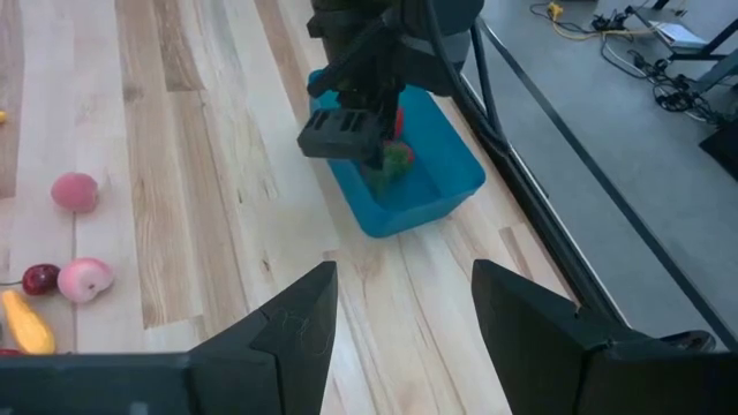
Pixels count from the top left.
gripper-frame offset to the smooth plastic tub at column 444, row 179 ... Right by 6.9 centimetres; down by 6.0 centimetres; forward by 30.8 centimetres
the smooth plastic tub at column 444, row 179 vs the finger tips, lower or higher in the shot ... Higher
